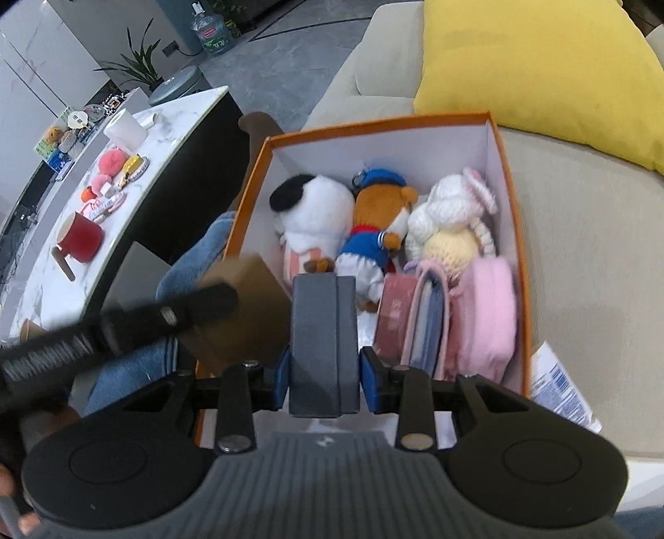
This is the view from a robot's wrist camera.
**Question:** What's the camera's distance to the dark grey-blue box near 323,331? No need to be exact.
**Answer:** roughly 0.13 metres

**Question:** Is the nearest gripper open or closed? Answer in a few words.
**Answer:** Closed around an object.

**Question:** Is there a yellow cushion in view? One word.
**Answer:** Yes

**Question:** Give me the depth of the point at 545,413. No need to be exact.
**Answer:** roughly 0.06 metres

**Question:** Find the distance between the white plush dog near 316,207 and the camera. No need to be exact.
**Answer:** roughly 0.26 metres

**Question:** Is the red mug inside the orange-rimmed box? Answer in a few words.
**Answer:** No, it's on the counter.

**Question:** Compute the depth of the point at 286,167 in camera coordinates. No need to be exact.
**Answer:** roughly 0.30 metres

